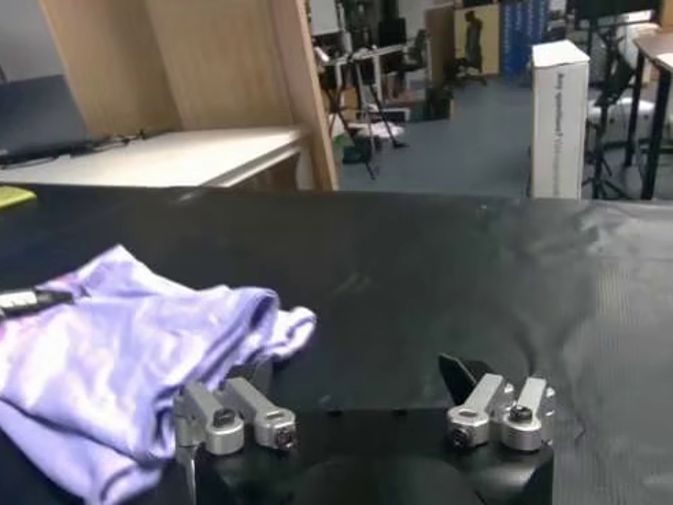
Input: i need the depth for the point at x=84, y=397
Give it in cm.
Output: It's about 30.2cm away.
Input: Camera distance of the point at x=638, y=255, in cm?
Output: Looks like 42.6cm.
Input: What's the distance to the point at x=211, y=202 from the camera position, in cm?
Output: About 79.4cm.
